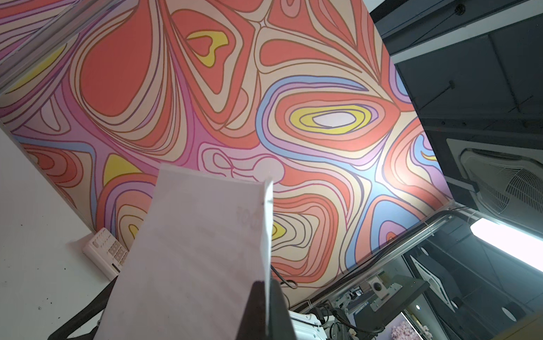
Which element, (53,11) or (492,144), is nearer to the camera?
(53,11)

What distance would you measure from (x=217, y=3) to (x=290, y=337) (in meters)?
0.713

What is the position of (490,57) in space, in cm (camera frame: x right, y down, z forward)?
(197.7, -95.2, 218.3)

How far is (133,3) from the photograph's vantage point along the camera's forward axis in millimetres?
580

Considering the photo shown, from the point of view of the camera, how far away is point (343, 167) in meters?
0.723

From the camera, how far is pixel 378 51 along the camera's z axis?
0.656m

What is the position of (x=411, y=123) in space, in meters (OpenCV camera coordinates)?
(0.413, -0.131, 0.713)

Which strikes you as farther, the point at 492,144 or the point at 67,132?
the point at 492,144

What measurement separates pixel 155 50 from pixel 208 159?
0.305 m

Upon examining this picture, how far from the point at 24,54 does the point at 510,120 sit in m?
3.310

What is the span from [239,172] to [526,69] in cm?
270.1

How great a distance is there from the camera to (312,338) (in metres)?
0.481

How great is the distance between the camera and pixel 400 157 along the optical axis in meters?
0.734

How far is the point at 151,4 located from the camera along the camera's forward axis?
58.4 cm

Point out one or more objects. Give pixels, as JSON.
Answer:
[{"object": "sheet", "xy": [188, 266]}]

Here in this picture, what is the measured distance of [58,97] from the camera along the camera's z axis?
60.3 cm

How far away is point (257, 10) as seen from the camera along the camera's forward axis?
611mm
